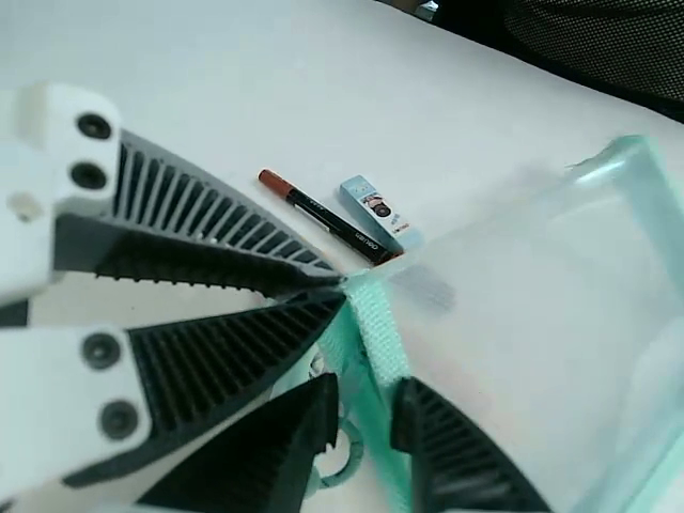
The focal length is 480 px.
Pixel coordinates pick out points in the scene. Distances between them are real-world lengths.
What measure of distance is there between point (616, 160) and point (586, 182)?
19 millimetres

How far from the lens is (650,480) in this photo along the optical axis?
190 mm

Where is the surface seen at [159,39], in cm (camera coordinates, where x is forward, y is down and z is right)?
(25.1, -11.3, -10.1)

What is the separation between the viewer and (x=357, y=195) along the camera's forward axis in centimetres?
21.9

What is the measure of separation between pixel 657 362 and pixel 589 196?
8.0 centimetres

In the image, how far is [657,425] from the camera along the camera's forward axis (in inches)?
7.78

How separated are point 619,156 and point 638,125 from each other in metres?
0.026

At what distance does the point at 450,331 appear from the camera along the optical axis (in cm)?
20.5

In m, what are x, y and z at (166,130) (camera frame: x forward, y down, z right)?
(0.231, -0.060, -0.090)

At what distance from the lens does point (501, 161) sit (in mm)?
235

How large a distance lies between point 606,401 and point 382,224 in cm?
11.9

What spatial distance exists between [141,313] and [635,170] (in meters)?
0.237

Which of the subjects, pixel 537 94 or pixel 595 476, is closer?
pixel 595 476

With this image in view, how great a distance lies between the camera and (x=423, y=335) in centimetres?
20.4

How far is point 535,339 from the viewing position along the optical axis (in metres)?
0.207

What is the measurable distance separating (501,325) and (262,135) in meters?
0.142

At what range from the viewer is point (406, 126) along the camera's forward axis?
24.0 centimetres

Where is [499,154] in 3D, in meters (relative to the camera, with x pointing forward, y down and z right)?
(0.237, -0.050, 0.071)

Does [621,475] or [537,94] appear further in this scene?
[537,94]

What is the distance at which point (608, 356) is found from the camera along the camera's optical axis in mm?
206
